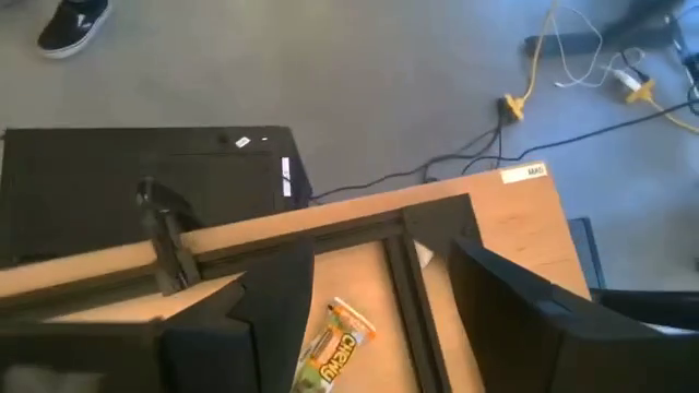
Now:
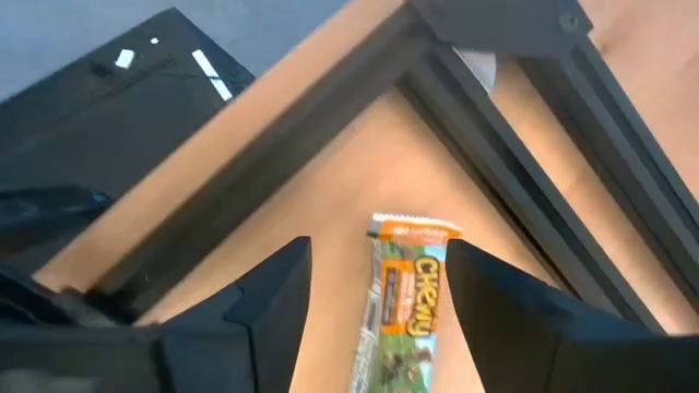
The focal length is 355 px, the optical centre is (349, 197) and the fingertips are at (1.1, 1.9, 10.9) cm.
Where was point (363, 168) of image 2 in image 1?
[343, 273]
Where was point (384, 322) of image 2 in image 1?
[311, 356]
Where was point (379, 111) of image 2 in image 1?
[365, 249]
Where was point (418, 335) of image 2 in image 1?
[324, 377]
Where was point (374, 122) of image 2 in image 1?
[359, 254]
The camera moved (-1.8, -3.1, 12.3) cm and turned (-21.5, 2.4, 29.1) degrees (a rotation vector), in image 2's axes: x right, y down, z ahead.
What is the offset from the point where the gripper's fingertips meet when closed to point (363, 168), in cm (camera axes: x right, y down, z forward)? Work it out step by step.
Same point in image 1: (343, 273)
Lens distortion: small, but the point shifts too little to triangulate reliably
Depth by eye ≈ 15.2 cm
Right of the camera = (x - centre x) · depth / focal length = (363 - 349) · 15.2 / 355 = 0.6 cm
Down from the camera = (y - centre y) · depth / focal length = (168 - 197) · 15.2 / 355 = -1.2 cm
Offset = (right, down, depth) - fingertips = (0.6, -1.2, 15.2) - (1.1, 1.9, 10.9) = (-0.5, -3.1, 4.3) cm
Between the fingers? no
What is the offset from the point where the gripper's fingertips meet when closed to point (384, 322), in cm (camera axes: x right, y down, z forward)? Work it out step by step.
Same point in image 1: (311, 356)
Lens distortion: small
Without the rotation = (311, 356) rotated by (21.5, -2.4, -29.1) degrees = (344, 221)
Shift in y = 221 - 322 = -101 px
Pixels from centre = 221 - 197 = 24 px
Depth = (focal length · move down - pixels from centre · move ahead) / shift = (355 · (-3.1) - 24 · 12.3) / (-101) = (-1100.5 - 295.2) / (-101) = -1395.7 / (-101) = 13.8 cm
Right of the camera = (x - centre x) · depth / focal length = (384 - 349) · 13.8 / 355 = 1.4 cm
Down from the camera = (y - centre y) · depth / focal length = (322 - 197) · 13.8 / 355 = 4.9 cm
Offset = (right, down, depth) - fingertips = (1.4, 4.9, 13.8) - (1.1, 1.9, 10.9) = (0.3, 3.0, 2.9) cm
Between the fingers? no
